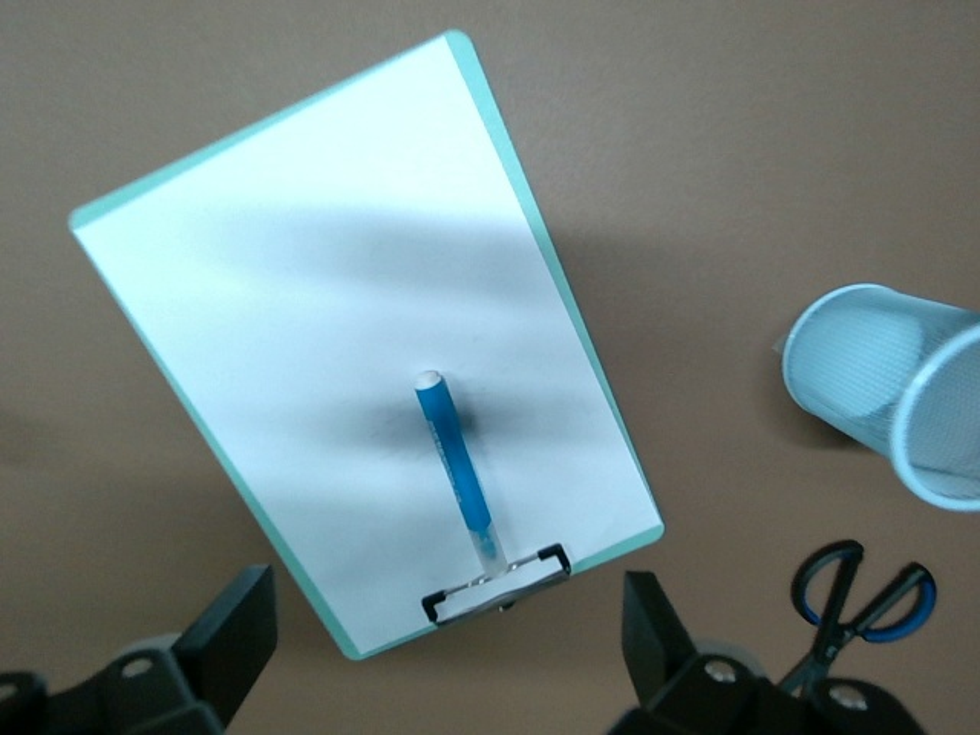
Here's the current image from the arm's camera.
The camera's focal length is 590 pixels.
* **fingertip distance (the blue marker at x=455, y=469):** 7 in
